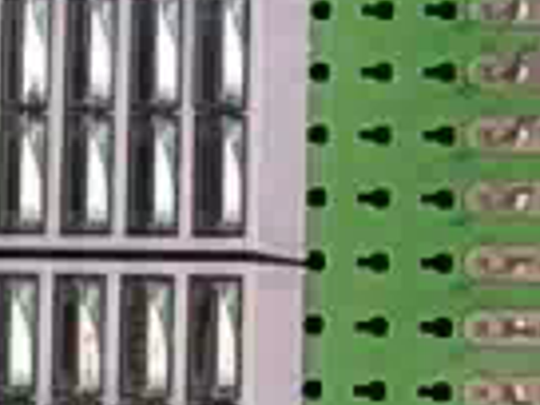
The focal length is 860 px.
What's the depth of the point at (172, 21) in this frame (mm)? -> ~556 mm
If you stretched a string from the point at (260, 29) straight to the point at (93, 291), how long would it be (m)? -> ~0.189 m
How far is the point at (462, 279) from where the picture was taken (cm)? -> ~64.6 cm
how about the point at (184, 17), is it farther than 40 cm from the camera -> yes
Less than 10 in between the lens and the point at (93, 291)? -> no
